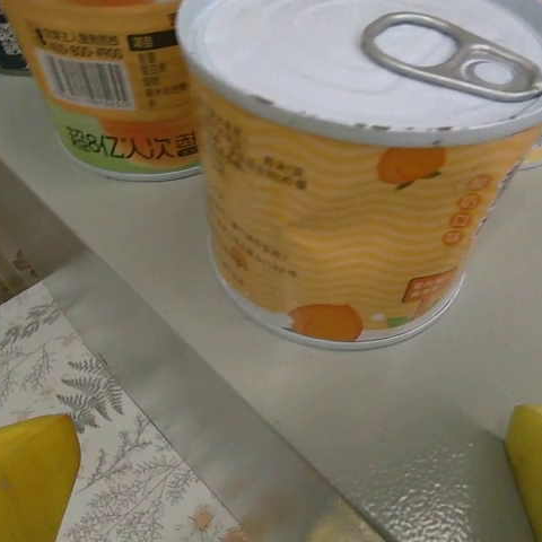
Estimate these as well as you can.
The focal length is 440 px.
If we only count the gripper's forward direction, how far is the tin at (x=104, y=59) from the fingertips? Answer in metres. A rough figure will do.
0.06 metres.
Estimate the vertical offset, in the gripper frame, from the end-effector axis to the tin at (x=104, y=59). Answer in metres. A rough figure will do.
The gripper should go 0.07 metres up.
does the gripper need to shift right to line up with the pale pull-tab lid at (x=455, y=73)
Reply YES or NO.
YES.
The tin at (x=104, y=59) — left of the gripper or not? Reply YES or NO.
YES.
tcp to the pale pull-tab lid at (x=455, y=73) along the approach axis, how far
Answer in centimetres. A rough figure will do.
1 centimetre.
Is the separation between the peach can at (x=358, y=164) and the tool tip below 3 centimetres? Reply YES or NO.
NO.
